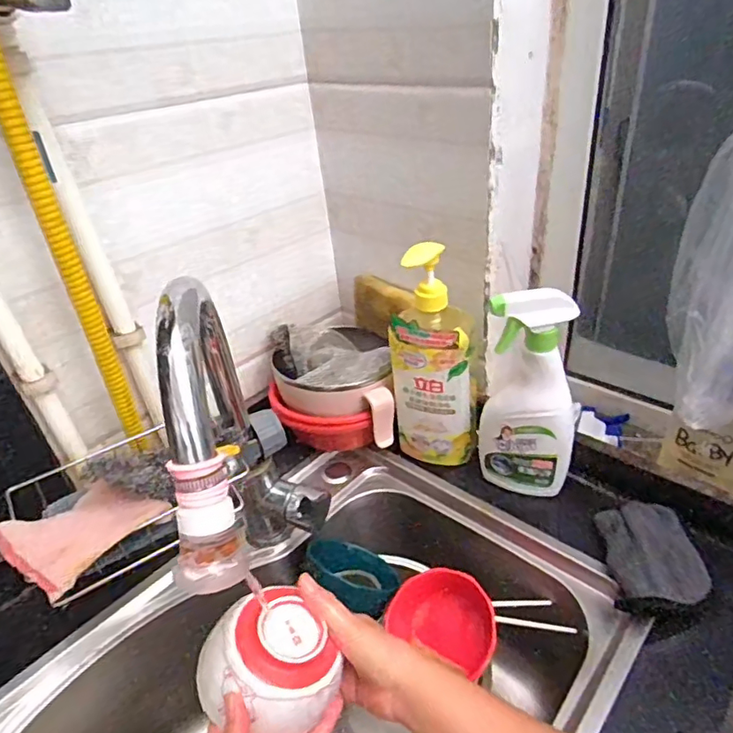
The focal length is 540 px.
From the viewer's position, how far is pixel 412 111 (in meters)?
0.590

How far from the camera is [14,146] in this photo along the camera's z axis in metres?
0.421

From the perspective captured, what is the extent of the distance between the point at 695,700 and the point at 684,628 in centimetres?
5.7

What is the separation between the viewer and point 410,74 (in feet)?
1.875

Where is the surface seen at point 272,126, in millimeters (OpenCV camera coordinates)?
(-106, -278, 654)

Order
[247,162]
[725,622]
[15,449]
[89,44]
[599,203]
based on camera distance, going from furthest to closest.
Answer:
[599,203] > [247,162] > [15,449] > [89,44] > [725,622]

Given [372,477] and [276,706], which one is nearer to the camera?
[276,706]

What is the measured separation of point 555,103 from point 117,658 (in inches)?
30.02

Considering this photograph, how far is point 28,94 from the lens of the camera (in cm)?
45.2

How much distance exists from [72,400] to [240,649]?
1.021 feet

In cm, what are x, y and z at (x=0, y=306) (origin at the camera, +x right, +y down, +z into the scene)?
(-30.1, -4.9, 47.8)

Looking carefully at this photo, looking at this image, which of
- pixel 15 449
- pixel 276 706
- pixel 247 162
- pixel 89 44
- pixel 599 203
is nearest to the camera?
pixel 276 706

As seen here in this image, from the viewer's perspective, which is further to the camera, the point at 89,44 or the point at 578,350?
the point at 578,350

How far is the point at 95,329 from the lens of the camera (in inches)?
19.59

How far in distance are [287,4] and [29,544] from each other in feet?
1.910

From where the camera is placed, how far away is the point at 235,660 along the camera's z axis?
397 mm

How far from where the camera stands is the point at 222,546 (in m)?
0.308

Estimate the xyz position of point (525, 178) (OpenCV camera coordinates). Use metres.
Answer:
(0.180, -0.208, 0.600)

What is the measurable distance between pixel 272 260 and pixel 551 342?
1.246ft

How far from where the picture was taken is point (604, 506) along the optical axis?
563 millimetres

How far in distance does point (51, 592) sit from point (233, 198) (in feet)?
1.453

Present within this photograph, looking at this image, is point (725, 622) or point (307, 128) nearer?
point (725, 622)

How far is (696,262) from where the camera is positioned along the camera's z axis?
18.61 inches
